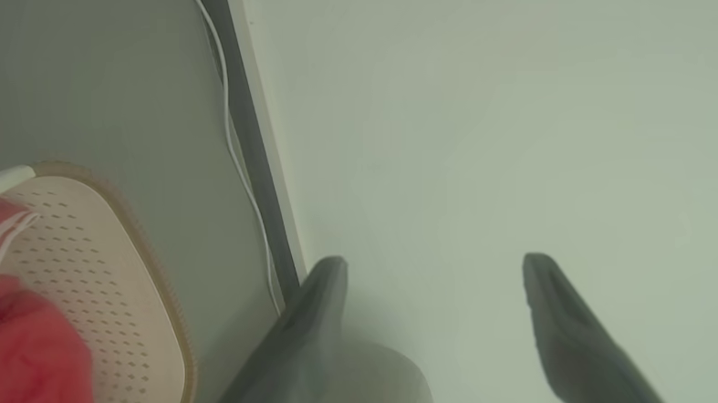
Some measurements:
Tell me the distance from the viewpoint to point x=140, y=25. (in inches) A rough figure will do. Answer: Looks like 25 in.
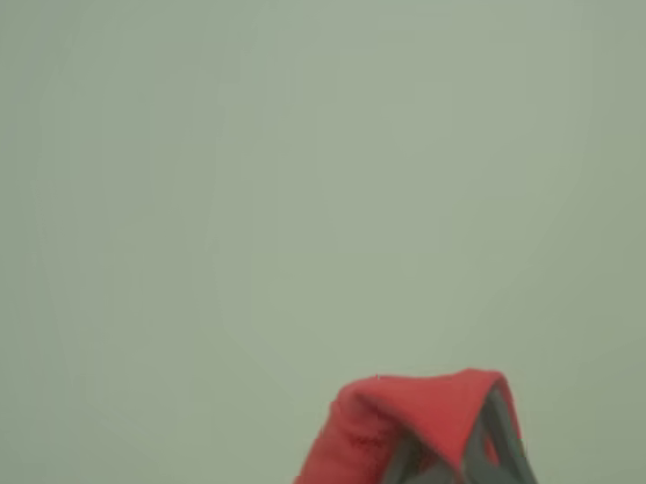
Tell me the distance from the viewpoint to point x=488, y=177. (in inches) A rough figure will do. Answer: Looks like 29 in.
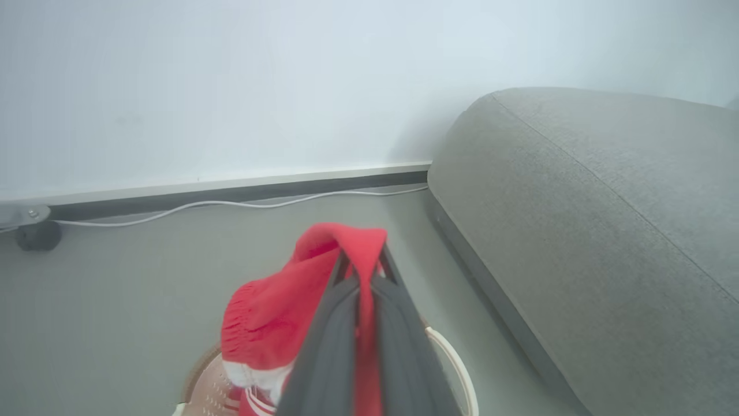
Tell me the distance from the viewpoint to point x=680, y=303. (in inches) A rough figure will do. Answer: Looks like 11 in.
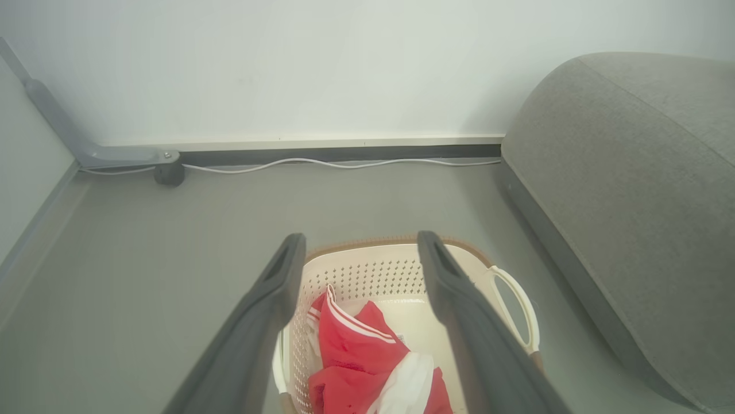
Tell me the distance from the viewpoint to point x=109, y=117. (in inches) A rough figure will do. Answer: Looks like 23 in.
